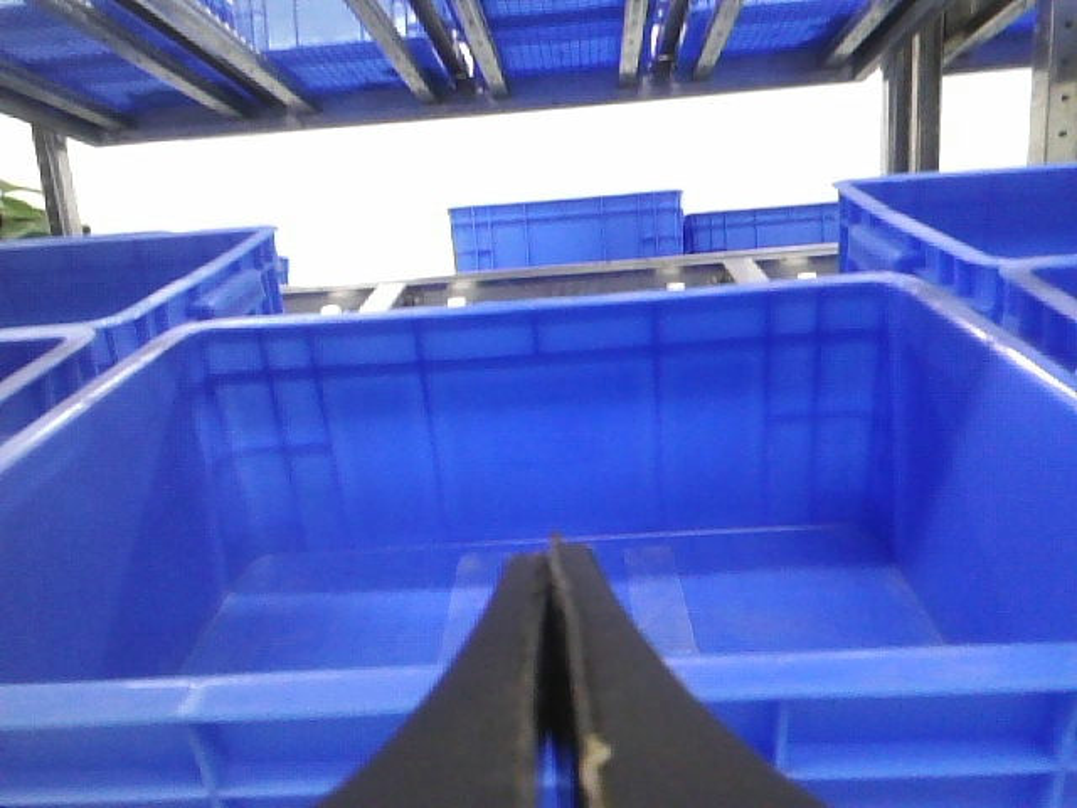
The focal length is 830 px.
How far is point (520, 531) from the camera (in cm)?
53.1
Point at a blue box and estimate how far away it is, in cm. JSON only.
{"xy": [633, 226], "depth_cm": 151.2}
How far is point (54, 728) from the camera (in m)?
0.194
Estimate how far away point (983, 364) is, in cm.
36.8
